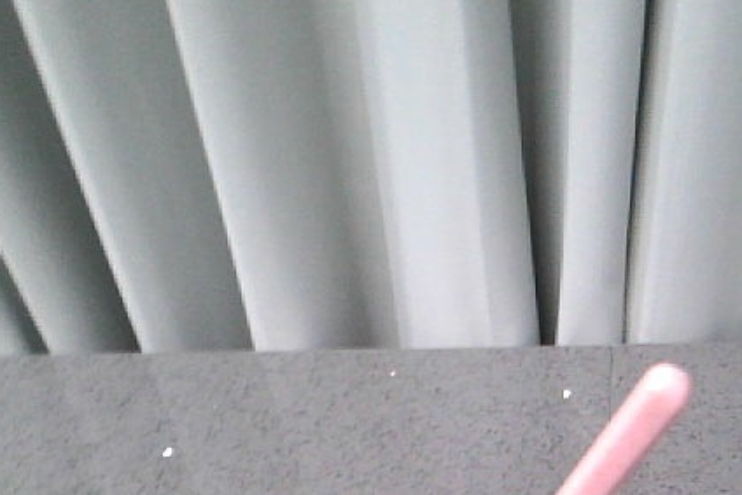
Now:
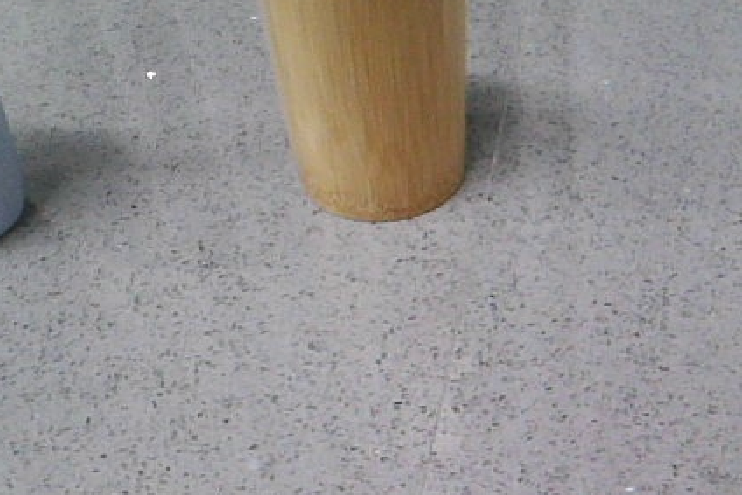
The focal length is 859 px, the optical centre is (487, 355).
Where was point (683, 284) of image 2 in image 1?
out of view
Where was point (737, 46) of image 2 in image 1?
out of view
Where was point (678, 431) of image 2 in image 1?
out of view
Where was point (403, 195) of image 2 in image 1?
out of view
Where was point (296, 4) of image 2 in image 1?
out of view
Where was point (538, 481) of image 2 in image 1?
out of view
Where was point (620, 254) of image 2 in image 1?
out of view
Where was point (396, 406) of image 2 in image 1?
out of view
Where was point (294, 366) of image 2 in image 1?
out of view
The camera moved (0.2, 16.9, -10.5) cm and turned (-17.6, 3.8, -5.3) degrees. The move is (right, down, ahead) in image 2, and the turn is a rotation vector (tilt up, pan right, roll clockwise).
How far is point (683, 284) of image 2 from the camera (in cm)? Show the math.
Same point in image 1: out of view, so can't triangulate
Depth ≈ 36.8 cm
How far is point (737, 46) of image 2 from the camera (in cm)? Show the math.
Same point in image 1: out of view, so can't triangulate
Depth ≈ 49.2 cm
